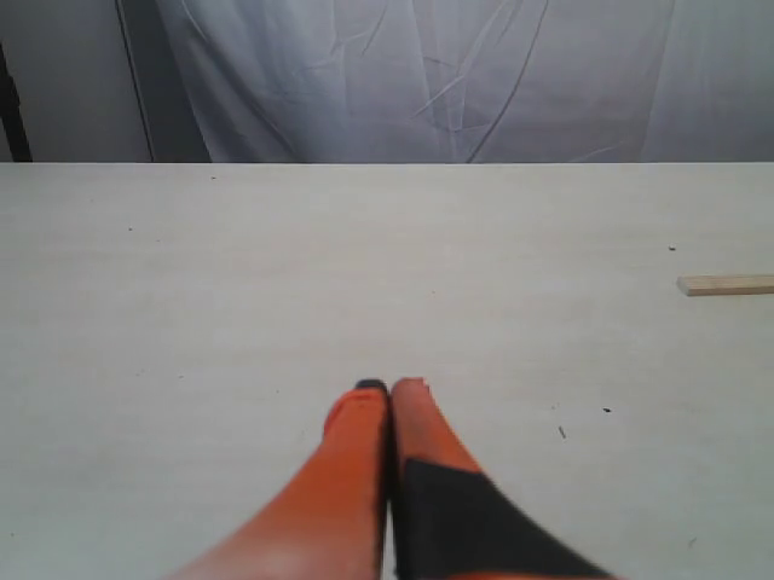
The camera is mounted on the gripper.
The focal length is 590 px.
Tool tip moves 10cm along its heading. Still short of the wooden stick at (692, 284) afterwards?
yes
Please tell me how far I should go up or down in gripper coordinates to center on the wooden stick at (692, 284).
down: 10.9cm
